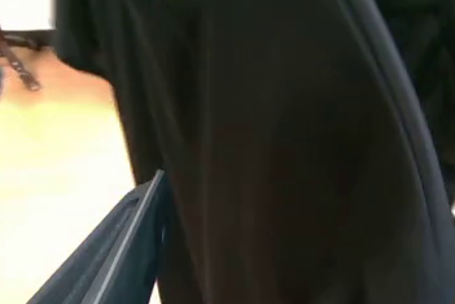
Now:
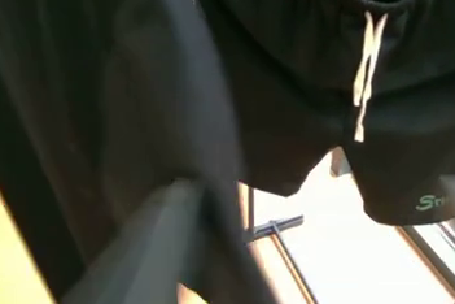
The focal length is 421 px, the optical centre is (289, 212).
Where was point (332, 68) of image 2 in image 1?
[445, 142]
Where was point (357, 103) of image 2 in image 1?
out of view
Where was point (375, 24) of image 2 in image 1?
out of view
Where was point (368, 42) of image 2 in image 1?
out of view
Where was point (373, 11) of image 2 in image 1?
out of view
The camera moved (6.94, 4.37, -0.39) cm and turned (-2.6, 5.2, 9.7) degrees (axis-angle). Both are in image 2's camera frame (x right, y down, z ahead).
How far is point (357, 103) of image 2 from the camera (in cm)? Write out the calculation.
Same point in image 1: out of view, so can't triangulate
Estimated depth: about 52.4 cm
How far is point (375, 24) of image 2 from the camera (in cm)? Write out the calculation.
Same point in image 1: out of view, so can't triangulate
Estimated depth: about 45.5 cm
